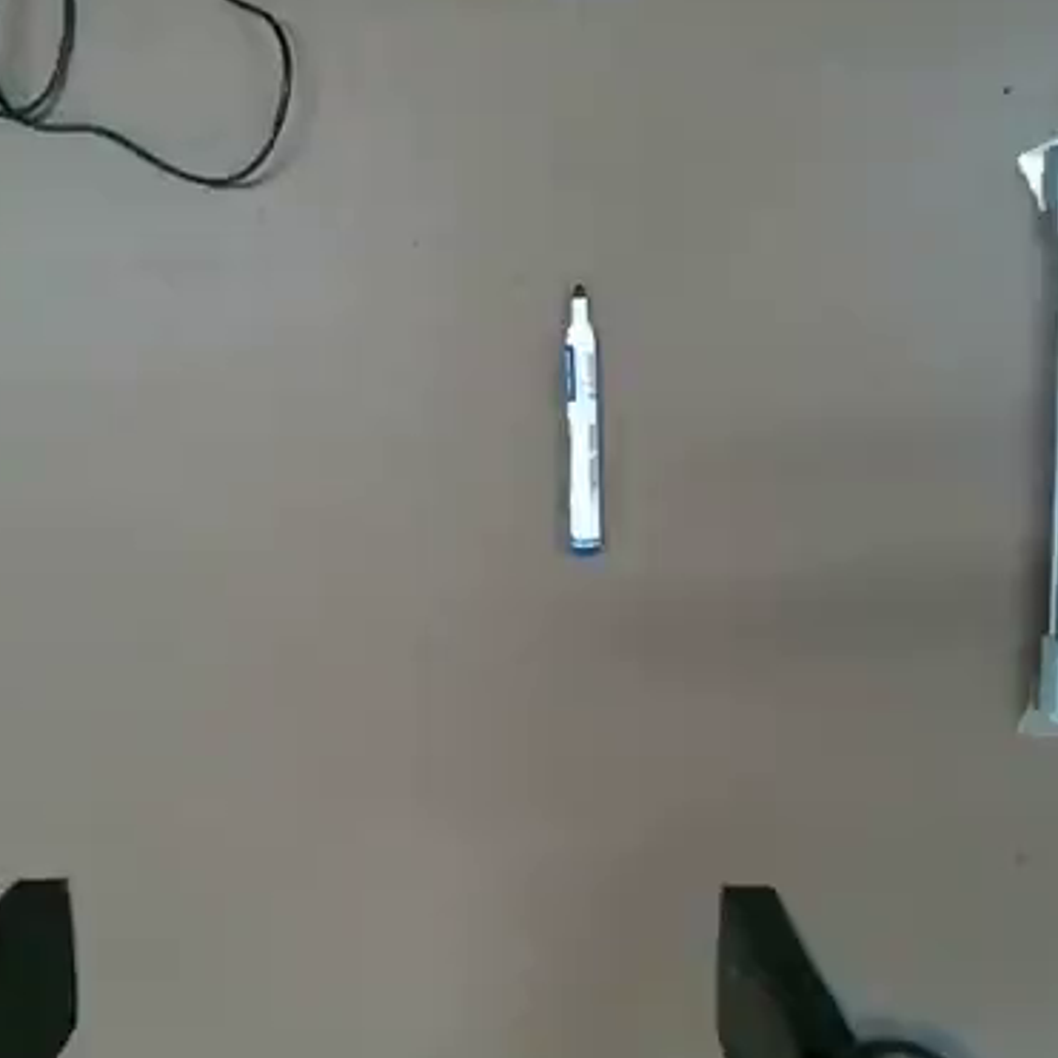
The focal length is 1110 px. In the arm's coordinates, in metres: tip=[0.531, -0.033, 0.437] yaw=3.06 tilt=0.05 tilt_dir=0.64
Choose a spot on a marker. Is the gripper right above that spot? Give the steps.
Marker: at (580, 340)
Where the gripper would land: (490, 508)
Gap right in the image: about 0.046 m
Gap up in the image: about 0.087 m
Image right, in the arm's axes = (cos(yaw), sin(yaw)) = (cos(3.06), sin(3.06)) = (-0.997, 0.082)
Image up, in the arm's axes = (-sin(yaw), cos(yaw)) = (-0.082, -0.997)
Move = gap right * image right + gap up * image up = 0.046 * (-0.997, 0.082) + 0.087 * (-0.082, -0.997) = (-0.053, -0.083) m
Goal = tip + move = (0.531, -0.033) + (-0.053, -0.083) = (0.478, -0.116) m
Distance to move = sqrt((-0.053)^2 + (-0.083)^2) = 0.098 m
Lined up (within 0.02 m)? 0.098 >= 0.02, so no
